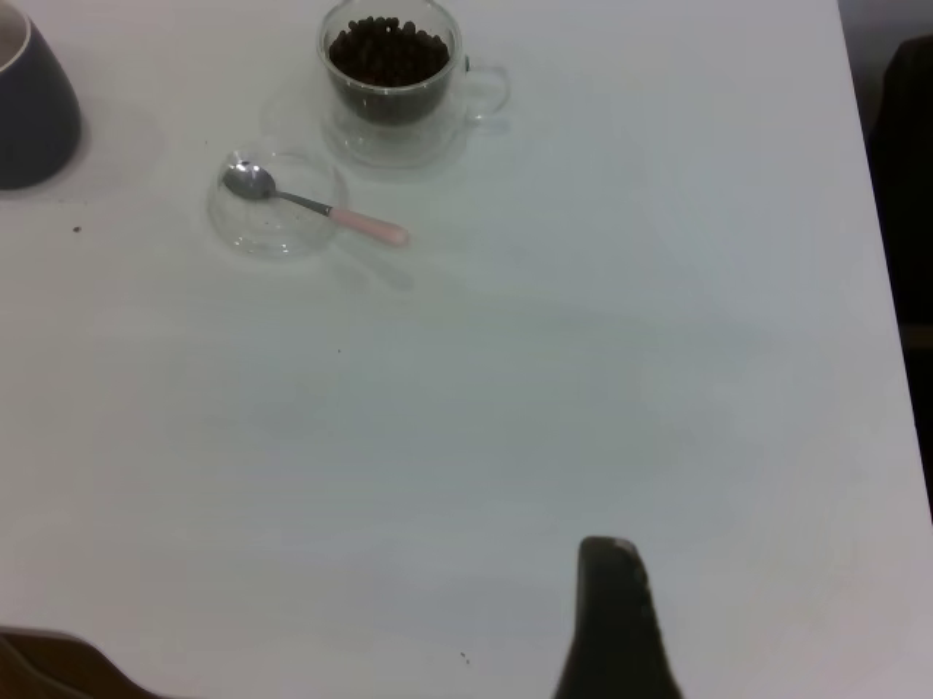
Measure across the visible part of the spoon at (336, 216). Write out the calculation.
Actual span: about 12.8 cm
Edges: (226, 172), (406, 244)
Span in the image = sqrt((406 - 226)^2 + (244 - 172)^2) = 194 px
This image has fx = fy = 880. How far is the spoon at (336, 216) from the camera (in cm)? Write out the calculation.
Depth = focal length * actual span / span in the image = 880 * 12.8 / 194 = 58.1 cm
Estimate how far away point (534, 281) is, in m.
0.553
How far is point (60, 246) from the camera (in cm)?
54.6
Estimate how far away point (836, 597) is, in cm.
46.7
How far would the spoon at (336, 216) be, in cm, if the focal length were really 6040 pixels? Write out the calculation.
Depth = focal length * actual span / span in the image = 6040 * 12.8 / 194 = 398.5 cm
